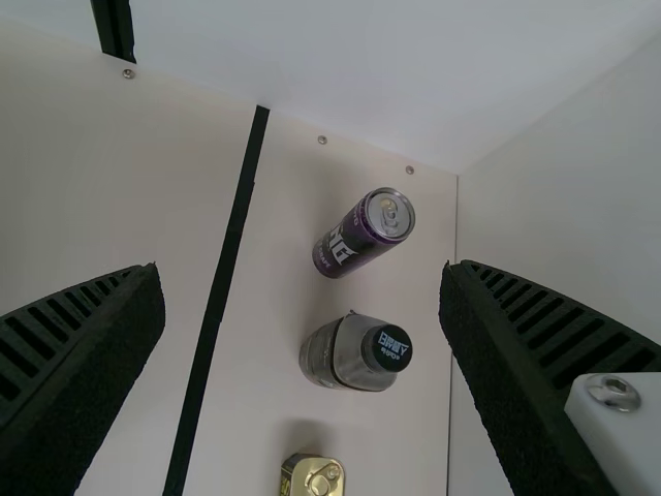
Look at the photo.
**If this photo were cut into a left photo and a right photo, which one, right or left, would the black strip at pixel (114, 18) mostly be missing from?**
Right.

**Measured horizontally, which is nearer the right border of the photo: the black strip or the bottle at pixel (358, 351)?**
The bottle.

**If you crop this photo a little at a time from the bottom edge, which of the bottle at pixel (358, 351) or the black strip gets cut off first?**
The bottle.

